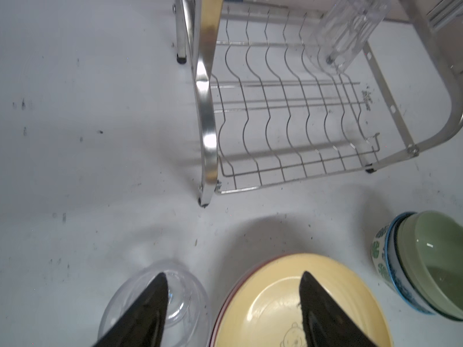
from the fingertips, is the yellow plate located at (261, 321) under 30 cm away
Yes.

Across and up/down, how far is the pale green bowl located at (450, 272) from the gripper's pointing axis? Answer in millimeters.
Right 302 mm / down 152 mm.

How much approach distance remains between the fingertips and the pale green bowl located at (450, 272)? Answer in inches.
About 4.5 in.

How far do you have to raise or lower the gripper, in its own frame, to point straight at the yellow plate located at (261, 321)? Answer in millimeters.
Down 154 mm.

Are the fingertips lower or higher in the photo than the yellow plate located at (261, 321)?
Higher.

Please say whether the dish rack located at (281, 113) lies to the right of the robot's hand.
Yes.

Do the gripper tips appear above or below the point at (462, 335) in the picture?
Above.

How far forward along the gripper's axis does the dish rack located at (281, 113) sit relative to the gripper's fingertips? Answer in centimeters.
About 28.9 cm.

